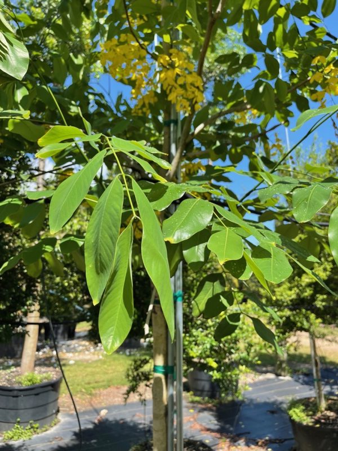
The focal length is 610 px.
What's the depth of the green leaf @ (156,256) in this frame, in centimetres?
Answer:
60.7
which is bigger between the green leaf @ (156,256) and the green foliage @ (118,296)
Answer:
green leaf
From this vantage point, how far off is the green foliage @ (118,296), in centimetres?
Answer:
61.0
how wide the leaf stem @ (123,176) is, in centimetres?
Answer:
0.3
